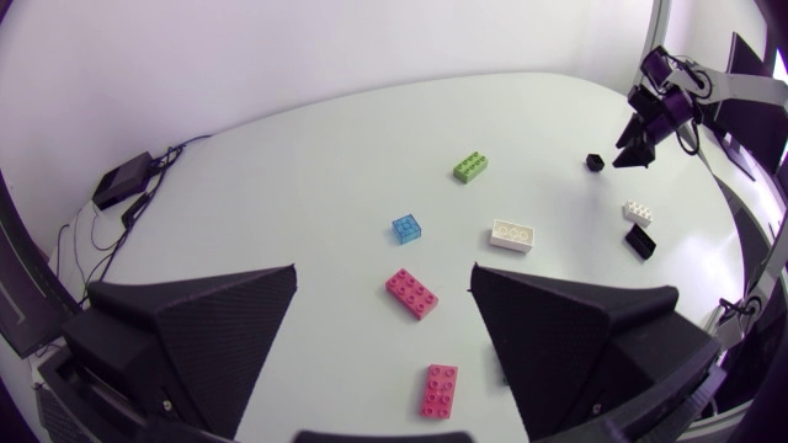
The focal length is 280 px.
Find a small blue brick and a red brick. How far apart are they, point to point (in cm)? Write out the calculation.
Small blue brick: at (408, 228), depth ≈ 39.0 cm
Red brick: at (411, 293), depth ≈ 32.5 cm
Gap in the image plane ≈ 7.4 cm
Depth gap = 39.0 - 32.5 = 6.5 cm
Straight-line distance = sqrt(gap in the image plane^2 + depth gap^2) = sqrt(7.4^2 + 6.5^2) = 9.8 cm
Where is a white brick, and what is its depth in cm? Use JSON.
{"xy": [512, 235], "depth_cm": 37.1}
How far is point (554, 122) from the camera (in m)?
0.569
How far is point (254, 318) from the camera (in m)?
0.074
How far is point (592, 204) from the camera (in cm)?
40.0
